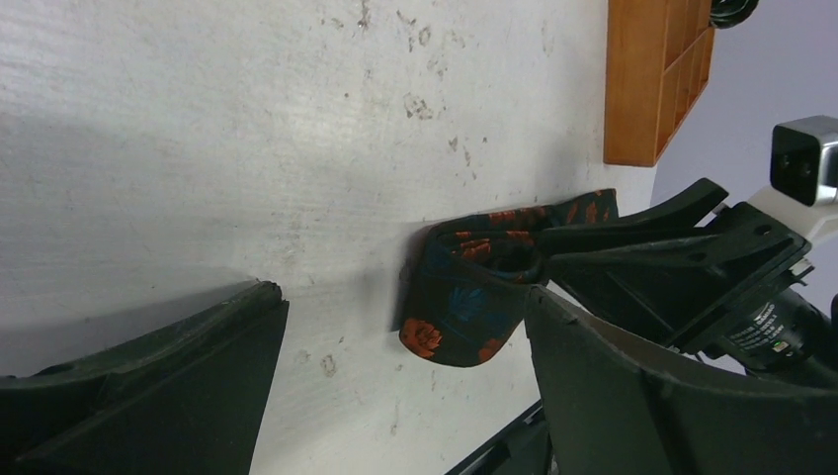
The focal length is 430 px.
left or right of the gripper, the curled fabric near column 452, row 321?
right
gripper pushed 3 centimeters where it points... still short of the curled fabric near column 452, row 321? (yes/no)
No.
